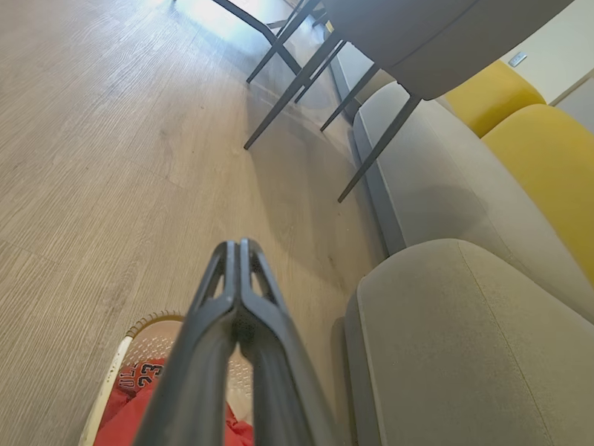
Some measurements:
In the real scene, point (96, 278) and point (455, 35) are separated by 96.8 cm, point to point.
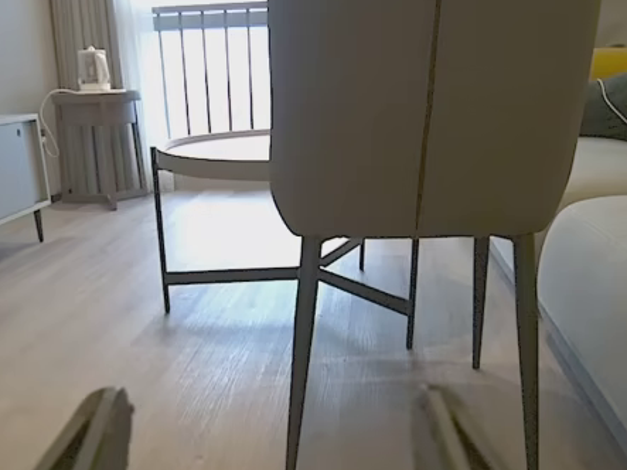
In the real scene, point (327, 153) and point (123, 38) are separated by 324.8 cm, point to point.
